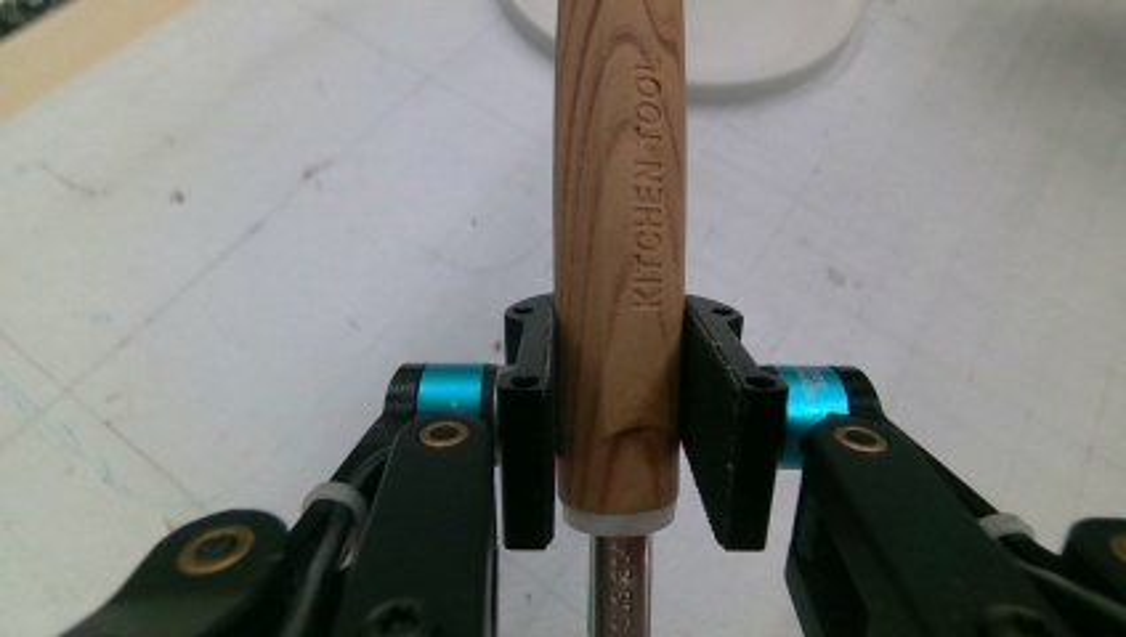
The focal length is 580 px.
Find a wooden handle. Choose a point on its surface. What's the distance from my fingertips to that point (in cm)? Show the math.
Where the fingertips would meet: at (612, 356), depth ≈ 11.4 cm
Wooden handle: at (620, 57), depth ≈ 8.7 cm
Ahead = object depth − fingertip depth = 8.7 − 11.4 = -2.7 cm
Right of the fingertips ≈ -0.1 cm
Down from the fingertips ≈ -4.7 cm
Straight-line distance = √(ahead² + right² + down²) = √((-2.7)² + (-0.1)² + (-4.7)²) = 5.4 cm
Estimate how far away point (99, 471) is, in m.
0.192
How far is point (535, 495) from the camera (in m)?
0.079
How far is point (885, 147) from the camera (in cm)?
28.3
